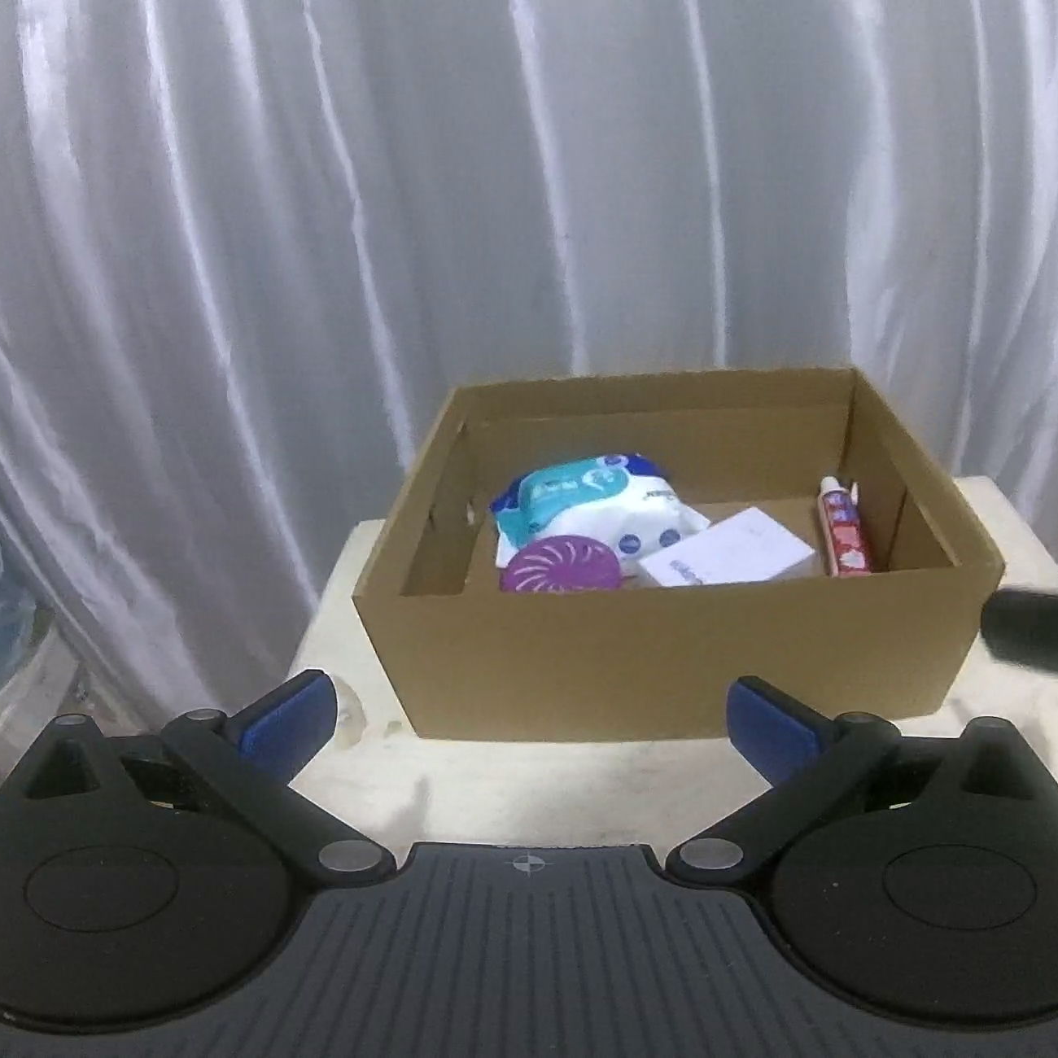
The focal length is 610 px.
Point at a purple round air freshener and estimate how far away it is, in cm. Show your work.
Pixel: (561, 568)
Edges: (506, 565), (618, 561)
Apparent size = √((618 - 506)² + (565 - 561)²) = 112 px
Physical size ≈ 6.2 cm
Distance from the camera = focal length × physical size / apparent size = 610 × 6.2 / 112 = 33.8 cm
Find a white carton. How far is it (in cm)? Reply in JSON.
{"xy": [730, 560], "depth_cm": 32.0}
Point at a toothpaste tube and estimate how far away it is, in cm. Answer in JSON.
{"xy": [844, 530], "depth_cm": 35.0}
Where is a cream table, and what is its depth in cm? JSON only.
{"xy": [555, 782], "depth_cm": 29.8}
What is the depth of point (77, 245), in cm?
42.4
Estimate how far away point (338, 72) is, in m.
0.425
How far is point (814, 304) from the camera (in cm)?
54.3
